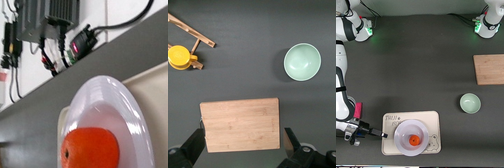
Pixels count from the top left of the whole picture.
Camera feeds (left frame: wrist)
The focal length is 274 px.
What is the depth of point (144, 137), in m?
0.254
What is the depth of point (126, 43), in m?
0.343
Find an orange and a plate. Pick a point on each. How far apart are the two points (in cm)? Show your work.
Orange: pixel (90, 154), depth ≈ 29.8 cm
Plate: pixel (109, 97), depth ≈ 31.0 cm
Difference across the image ≈ 6.7 cm
Depth difference = 31.0 - 29.8 = 1.2 cm
Distance = sqrt(difference across the image^2 + depth difference^2) = sqrt(6.7^2 + 1.2^2) = 6.8 cm
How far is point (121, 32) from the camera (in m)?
0.370
